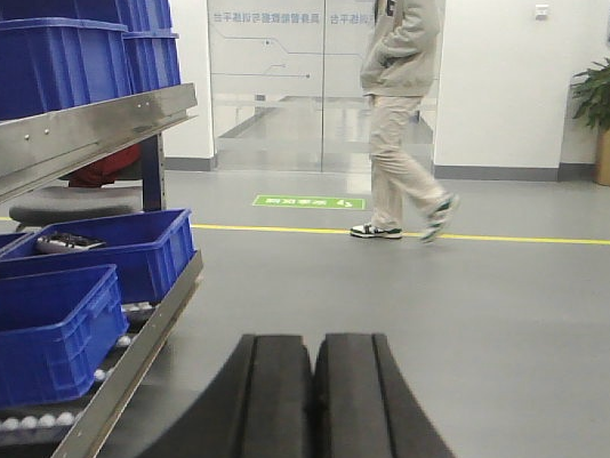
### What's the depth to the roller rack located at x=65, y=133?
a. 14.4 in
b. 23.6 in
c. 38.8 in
c

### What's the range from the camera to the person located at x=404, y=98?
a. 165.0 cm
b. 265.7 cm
b

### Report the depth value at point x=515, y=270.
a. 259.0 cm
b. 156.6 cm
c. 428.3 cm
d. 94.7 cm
a

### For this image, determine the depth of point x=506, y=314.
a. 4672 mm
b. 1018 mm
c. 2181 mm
c

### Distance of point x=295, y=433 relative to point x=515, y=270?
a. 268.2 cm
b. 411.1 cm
a

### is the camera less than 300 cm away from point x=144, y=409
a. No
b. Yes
b

